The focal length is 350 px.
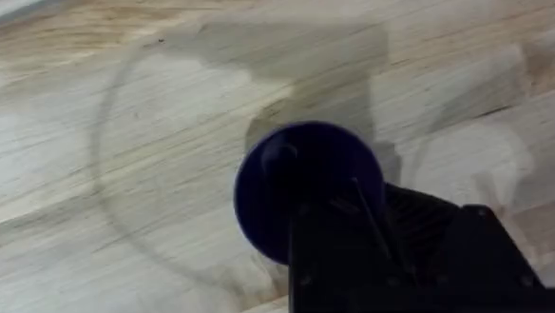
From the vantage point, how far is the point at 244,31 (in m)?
0.26

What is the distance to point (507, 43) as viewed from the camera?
26.7cm

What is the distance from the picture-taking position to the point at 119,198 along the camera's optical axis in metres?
0.27

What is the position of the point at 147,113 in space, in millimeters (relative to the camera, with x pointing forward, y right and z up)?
(263, -97, 32)

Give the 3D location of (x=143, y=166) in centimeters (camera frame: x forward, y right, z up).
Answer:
(26.8, -10.3, -0.7)

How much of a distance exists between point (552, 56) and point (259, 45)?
0.755 ft

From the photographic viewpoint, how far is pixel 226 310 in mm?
287

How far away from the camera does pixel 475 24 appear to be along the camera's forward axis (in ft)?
0.87

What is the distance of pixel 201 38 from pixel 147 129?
7.9cm

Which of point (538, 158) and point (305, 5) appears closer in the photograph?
point (305, 5)

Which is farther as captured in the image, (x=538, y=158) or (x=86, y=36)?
(x=538, y=158)

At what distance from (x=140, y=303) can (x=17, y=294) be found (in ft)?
0.31

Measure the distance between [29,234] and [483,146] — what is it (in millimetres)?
366

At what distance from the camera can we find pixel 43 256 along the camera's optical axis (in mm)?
274

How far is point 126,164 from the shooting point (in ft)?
0.88

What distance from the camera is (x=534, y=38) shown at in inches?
10.53

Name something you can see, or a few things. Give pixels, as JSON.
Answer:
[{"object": "dark blue cup", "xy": [302, 185]}]
